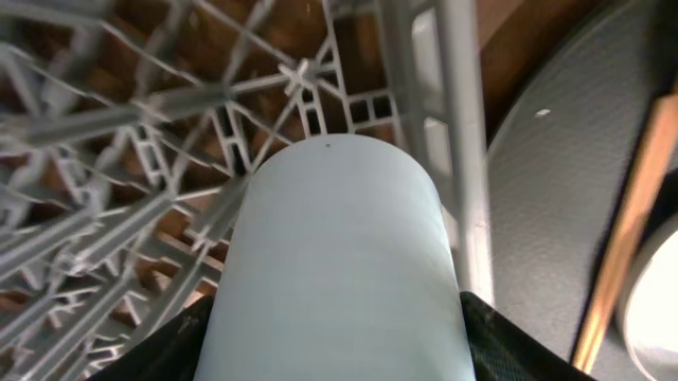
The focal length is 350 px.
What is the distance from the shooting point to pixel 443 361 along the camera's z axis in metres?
0.069

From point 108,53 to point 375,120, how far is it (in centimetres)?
15.6

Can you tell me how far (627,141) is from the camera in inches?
8.65

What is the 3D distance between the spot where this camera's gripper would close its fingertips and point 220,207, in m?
0.092

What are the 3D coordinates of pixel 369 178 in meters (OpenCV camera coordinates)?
(0.008, -0.003, 0.091)

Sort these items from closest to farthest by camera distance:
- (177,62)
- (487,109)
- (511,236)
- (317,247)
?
(317,247), (177,62), (487,109), (511,236)

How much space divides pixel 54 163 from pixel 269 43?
6.03 inches

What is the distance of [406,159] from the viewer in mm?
104

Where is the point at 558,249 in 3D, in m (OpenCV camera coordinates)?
(0.157, 0.042, 0.245)

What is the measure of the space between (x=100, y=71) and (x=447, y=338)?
0.225m

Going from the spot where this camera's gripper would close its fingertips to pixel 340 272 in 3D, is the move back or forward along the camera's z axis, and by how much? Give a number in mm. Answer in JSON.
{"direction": "back", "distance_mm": 22}

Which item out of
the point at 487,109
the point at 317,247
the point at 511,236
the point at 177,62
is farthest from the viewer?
the point at 511,236

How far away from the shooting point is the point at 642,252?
23.7 centimetres

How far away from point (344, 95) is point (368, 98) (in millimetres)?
14

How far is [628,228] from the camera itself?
23.4 centimetres

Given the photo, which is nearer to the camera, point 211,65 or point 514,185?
point 211,65

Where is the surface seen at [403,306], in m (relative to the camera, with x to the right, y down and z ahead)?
(0.013, 0.024, 0.071)

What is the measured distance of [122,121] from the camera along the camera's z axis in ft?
0.639

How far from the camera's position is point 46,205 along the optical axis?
221 mm

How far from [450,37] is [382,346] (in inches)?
3.69

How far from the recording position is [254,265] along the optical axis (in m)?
0.078

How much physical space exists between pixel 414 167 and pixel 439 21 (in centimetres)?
4.8

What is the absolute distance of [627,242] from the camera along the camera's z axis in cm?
23.7

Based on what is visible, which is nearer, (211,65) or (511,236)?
(211,65)

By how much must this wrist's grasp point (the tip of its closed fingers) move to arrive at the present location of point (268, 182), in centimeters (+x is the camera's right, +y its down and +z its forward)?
(-1.9, -3.6, 0.1)

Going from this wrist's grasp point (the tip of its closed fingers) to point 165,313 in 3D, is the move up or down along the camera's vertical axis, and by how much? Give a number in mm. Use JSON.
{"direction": "down", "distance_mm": 34}

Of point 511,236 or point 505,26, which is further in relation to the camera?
point 511,236
